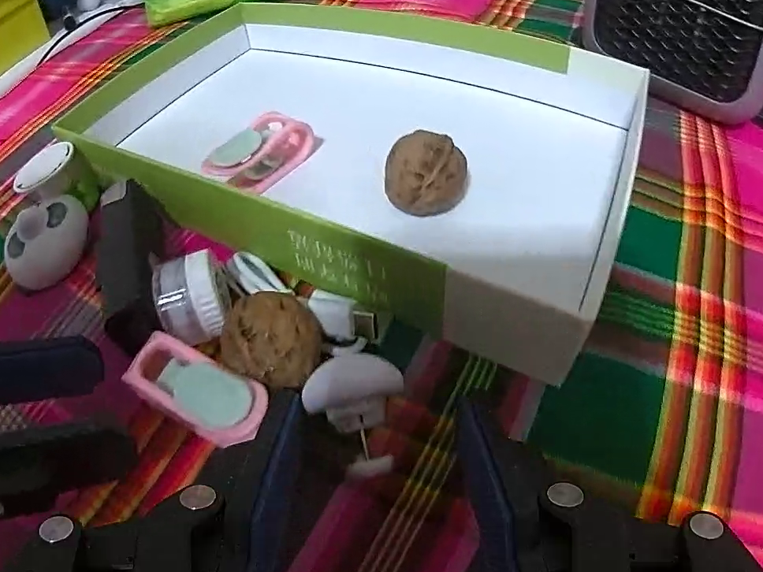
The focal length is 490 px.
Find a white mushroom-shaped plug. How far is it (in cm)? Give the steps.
Location: (349, 388)
Edge pixels: (330, 422), (376, 355)
Span in pixels = √((376 − 330)² + (422 − 355)²) = 81 px
True span ≈ 2.0 cm
Depth = focal length × true span ÷ span in pixels = 490 × 2.0 ÷ 81 = 12.1 cm
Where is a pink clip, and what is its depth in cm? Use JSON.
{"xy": [161, 349], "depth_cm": 12.6}
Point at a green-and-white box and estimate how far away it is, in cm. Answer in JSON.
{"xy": [481, 291], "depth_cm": 11.7}
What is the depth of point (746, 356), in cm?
12.7
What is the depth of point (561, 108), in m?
0.21
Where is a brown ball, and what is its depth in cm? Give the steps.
Location: (424, 178)
Edge pixels: (426, 131), (426, 215)
Span in pixels = 215 − 131 = 84 px
True span ≈ 3.0 cm
Depth = focal length × true span ÷ span in pixels = 490 × 3.0 ÷ 84 = 17.5 cm
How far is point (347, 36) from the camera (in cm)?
24.6
